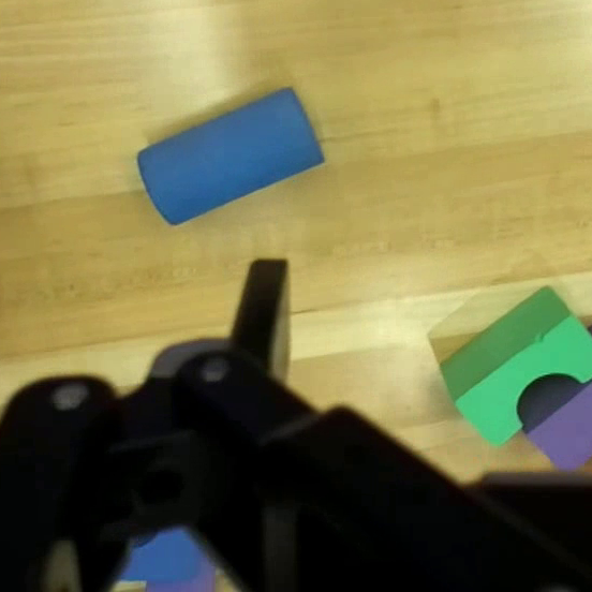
Q: How long is the blue cylinder toy in reality?
A: around 0.078 meters
Q: How wide does the blue cylinder toy measure?
A: around 0.037 meters
